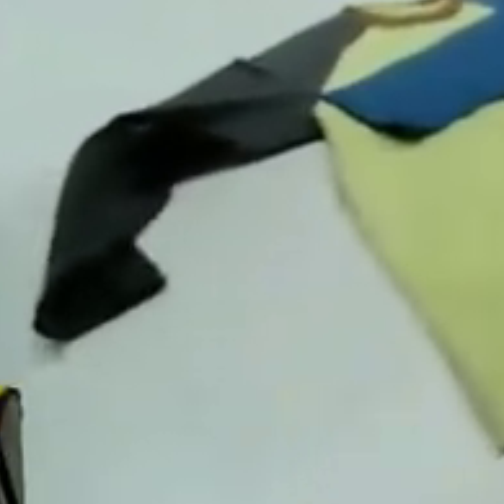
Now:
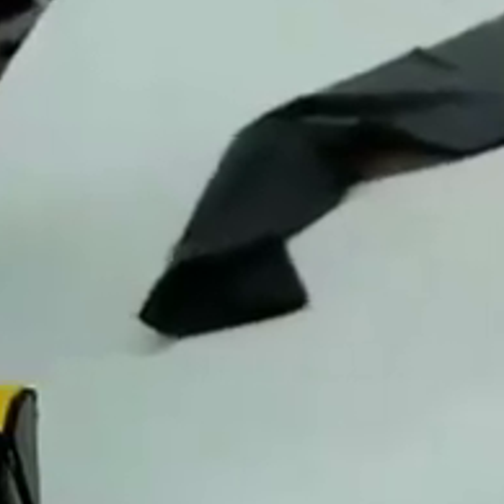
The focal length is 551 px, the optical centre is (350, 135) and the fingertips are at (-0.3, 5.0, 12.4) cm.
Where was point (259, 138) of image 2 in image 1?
[95, 152]
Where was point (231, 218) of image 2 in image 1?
[84, 227]
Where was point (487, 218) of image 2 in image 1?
[285, 212]
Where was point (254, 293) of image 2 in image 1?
[132, 284]
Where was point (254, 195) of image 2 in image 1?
[98, 204]
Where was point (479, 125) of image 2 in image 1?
[279, 128]
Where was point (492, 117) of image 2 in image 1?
[291, 120]
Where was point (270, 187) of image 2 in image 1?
[109, 196]
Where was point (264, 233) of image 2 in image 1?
[114, 238]
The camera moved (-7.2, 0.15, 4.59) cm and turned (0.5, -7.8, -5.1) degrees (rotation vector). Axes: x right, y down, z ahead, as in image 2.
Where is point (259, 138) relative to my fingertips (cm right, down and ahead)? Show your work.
Match in image 1: (95, 152)
Lens distortion: too large to triangulate
Estimated depth ≈ 32.8 cm
Right of the camera = (x − centre x) × depth ÷ focal length = (259 − 350) × 32.8 ÷ 551 = -5.4 cm
Down from the camera = (y − centre y) × depth ÷ focal length = (138 − 135) × 32.8 ÷ 551 = 0.2 cm
From the fingertips = (right, down, depth) − fingertips = (-5.4, 0.2, 32.8) − (-0.3, 5.0, 12.4) = (-5.1, -4.8, 20.4) cm
Is that point where the fingertips would close? no
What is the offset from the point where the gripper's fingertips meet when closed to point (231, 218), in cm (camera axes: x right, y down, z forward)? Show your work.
Match in image 1: (84, 227)
Lens distortion: too large to triangulate
Estimated depth ≈ 27.9 cm
Right of the camera ≈ -6.2 cm
Down from the camera ≈ 4.3 cm
From the fingertips = (right, down, depth) − fingertips = (-6.2, 4.3, 27.9) − (-0.3, 5.0, 12.4) = (-5.9, -0.7, 15.5) cm
Is that point where the fingertips would close? no
